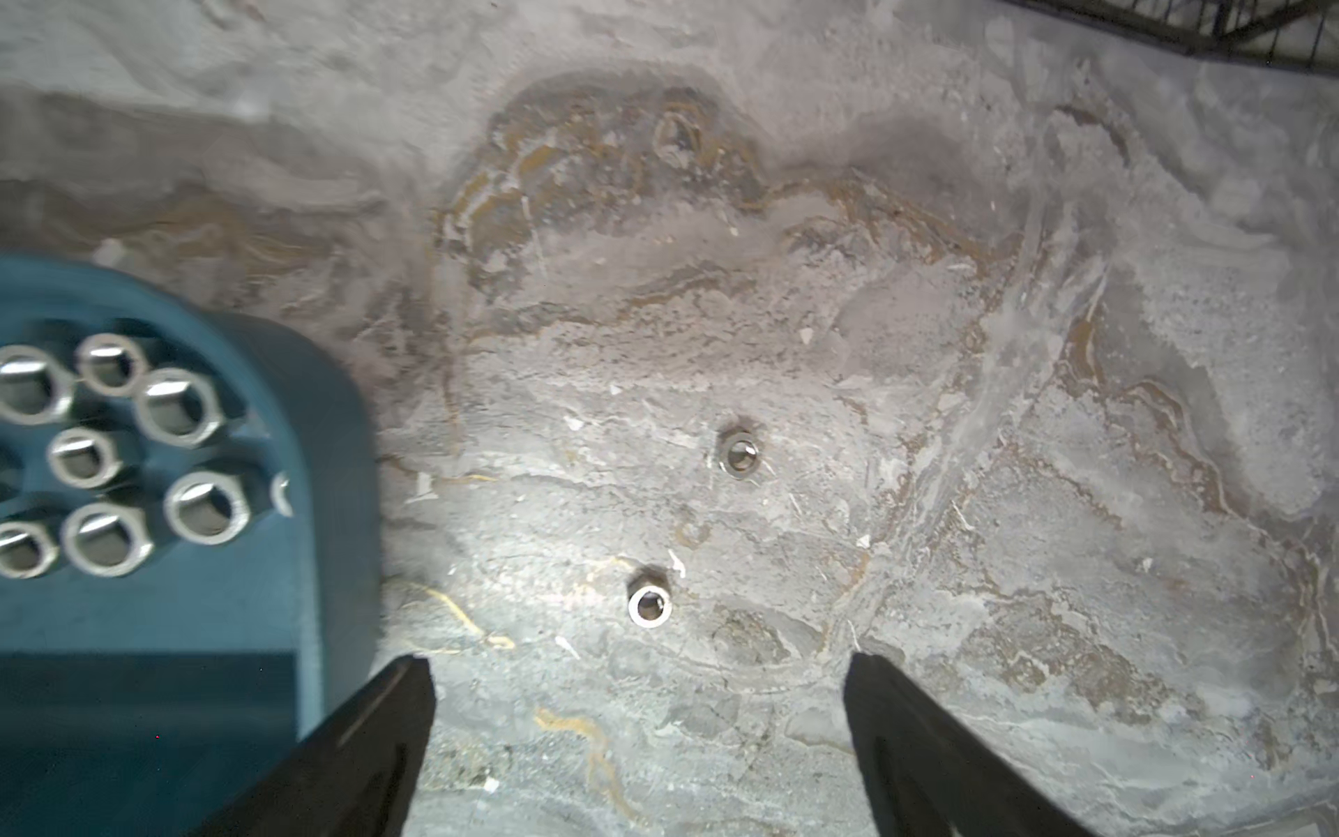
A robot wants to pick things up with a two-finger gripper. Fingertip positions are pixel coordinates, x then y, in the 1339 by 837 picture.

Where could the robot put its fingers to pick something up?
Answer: [[603, 613], [694, 585]]

